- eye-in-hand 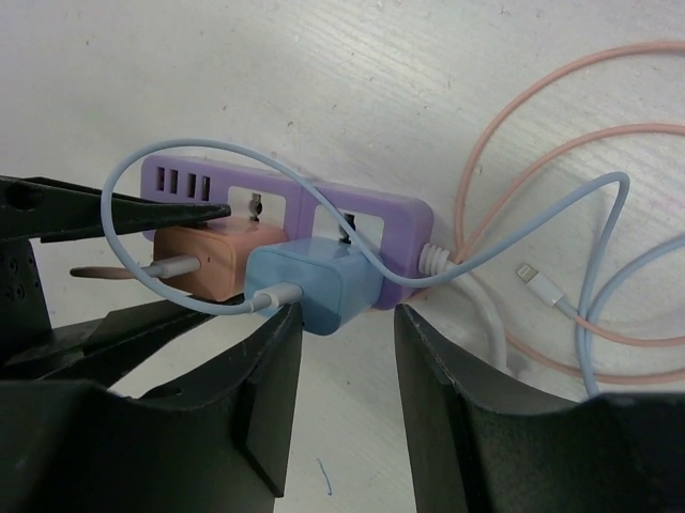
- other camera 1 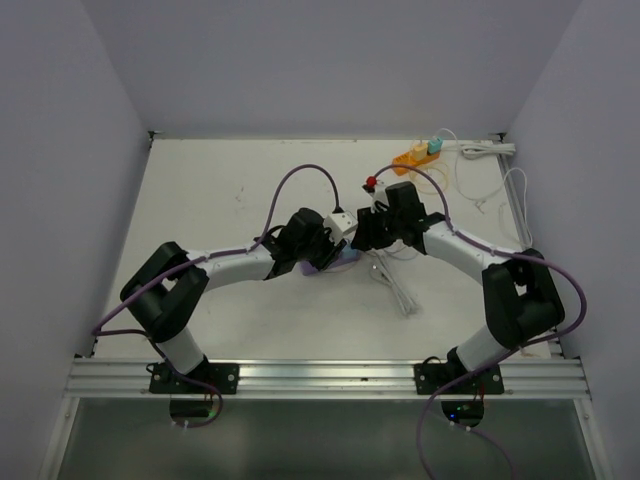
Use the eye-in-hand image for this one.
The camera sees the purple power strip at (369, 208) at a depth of 18 cm.
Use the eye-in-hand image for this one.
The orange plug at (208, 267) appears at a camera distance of 17 cm.
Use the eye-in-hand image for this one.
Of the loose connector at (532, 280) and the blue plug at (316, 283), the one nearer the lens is the blue plug.
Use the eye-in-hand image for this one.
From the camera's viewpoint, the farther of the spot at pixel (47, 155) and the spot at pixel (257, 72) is the spot at pixel (47, 155).
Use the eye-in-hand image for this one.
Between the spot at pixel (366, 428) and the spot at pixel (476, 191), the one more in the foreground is the spot at pixel (476, 191).
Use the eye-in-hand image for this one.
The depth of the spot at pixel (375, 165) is 21 cm.
